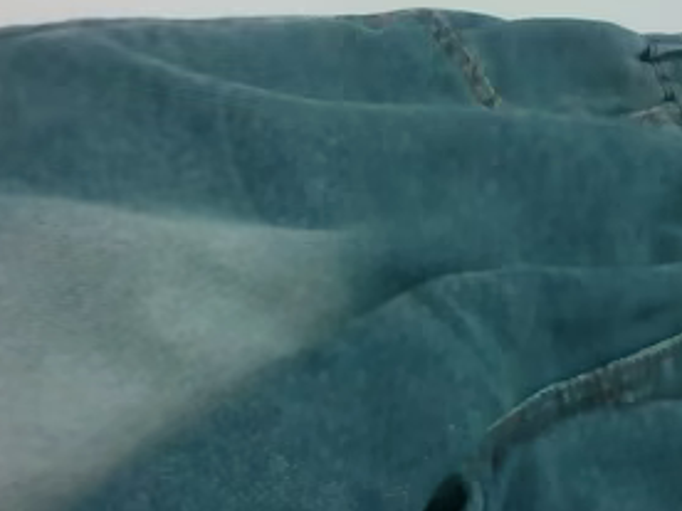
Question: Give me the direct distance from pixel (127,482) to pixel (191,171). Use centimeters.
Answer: 13.0 cm

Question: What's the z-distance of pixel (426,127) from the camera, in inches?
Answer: 17.0 in

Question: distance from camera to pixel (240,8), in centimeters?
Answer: 49.6 cm

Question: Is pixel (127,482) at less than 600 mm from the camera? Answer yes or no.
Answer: yes

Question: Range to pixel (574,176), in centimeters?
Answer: 44.4 cm

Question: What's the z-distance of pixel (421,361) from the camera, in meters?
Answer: 0.352 m

